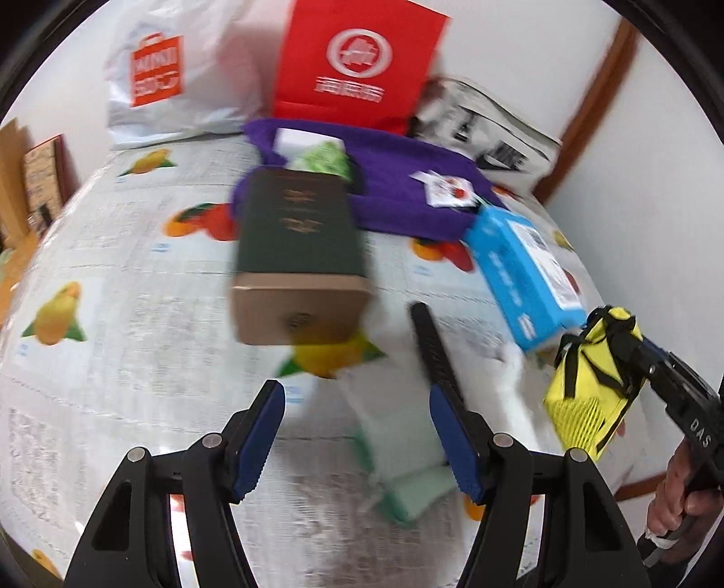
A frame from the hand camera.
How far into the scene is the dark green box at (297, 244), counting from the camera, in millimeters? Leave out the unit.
152
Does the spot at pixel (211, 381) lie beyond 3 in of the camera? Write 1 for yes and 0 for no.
1
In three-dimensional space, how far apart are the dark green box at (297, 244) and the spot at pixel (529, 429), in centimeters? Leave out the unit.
23.8
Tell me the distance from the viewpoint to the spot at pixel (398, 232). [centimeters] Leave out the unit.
27.3
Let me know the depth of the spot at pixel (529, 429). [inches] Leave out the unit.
7.8
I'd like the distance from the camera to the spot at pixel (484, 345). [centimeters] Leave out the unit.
23.4
